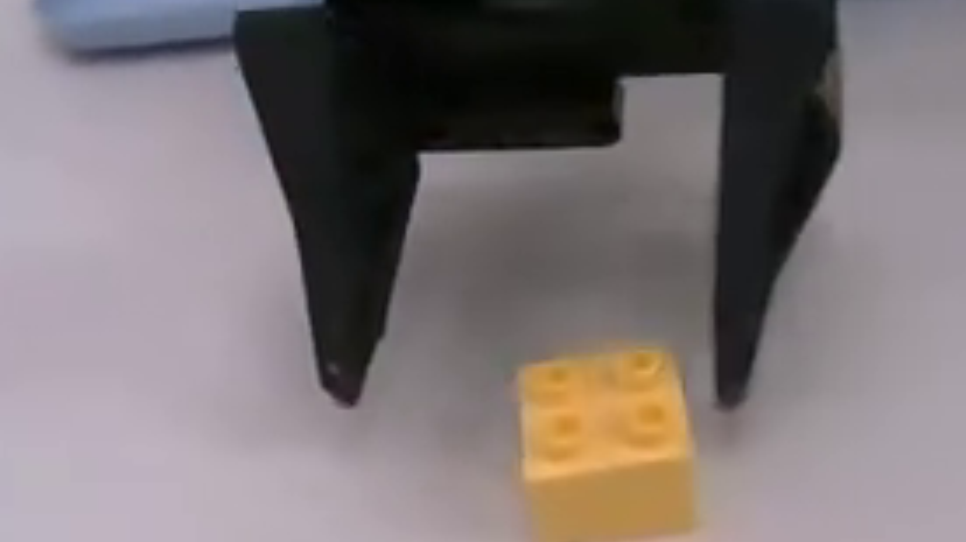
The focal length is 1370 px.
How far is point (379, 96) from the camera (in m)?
0.290
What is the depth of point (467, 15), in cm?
28.2
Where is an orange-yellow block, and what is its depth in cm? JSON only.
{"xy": [603, 417], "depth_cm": 26.0}
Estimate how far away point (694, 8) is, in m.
0.270
